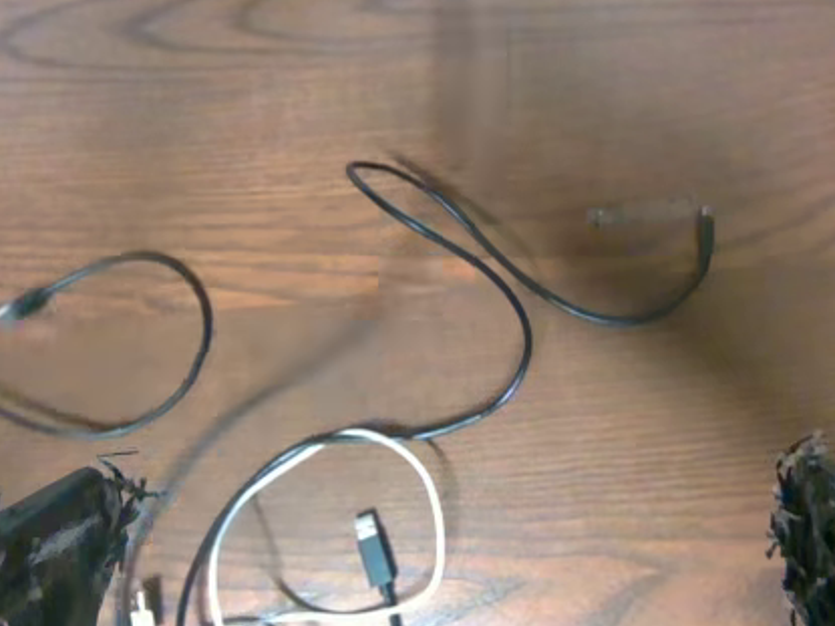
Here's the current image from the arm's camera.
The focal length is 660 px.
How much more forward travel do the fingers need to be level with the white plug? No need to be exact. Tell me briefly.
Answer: About 8 inches along the axis.
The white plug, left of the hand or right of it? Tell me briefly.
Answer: Should be left.
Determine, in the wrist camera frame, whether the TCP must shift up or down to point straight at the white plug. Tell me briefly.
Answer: Down, in its own frame.
